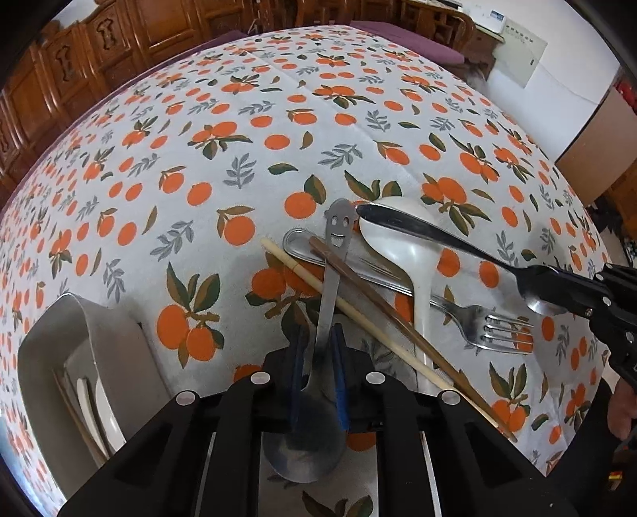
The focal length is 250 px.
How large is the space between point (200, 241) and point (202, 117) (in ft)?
0.519

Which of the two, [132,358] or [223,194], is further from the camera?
[223,194]

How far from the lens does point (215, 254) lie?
147 millimetres

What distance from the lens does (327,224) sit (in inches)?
6.04

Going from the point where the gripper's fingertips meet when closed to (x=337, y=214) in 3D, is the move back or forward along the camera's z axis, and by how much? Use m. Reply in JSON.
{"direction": "forward", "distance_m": 0.025}

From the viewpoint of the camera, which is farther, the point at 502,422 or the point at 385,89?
the point at 385,89

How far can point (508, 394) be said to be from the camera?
4.56 inches

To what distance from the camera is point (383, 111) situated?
0.680 ft

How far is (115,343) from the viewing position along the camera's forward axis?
0.119 metres

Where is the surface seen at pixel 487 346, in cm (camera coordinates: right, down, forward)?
(11.2, 5.0, 12.9)

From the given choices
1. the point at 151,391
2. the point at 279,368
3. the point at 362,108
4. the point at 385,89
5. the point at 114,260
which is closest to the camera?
the point at 279,368

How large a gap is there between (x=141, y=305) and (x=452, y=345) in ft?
0.664

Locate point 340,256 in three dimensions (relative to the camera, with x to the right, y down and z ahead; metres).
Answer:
(0.013, -0.008, 0.144)

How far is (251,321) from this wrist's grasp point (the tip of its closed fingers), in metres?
0.038

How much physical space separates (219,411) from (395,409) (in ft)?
0.175

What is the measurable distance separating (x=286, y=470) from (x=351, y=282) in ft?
0.378

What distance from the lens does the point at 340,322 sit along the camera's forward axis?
0.135 m

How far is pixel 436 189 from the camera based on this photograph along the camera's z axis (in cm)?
17.1

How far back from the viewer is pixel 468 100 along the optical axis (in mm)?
243

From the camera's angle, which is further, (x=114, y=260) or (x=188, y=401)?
(x=114, y=260)

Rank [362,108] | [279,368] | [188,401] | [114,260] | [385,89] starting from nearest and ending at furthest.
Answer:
[188,401] → [279,368] → [114,260] → [362,108] → [385,89]

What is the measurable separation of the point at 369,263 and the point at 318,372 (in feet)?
0.229

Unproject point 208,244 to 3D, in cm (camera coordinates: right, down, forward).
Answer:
(-7.2, -1.7, 14.9)

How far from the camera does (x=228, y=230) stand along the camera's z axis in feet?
0.501

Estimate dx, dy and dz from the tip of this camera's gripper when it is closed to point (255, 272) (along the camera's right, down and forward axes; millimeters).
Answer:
(-37, -34, 13)

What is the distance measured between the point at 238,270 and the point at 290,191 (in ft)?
0.217

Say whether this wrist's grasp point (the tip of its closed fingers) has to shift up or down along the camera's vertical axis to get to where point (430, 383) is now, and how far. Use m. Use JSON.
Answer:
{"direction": "down", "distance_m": 0.031}
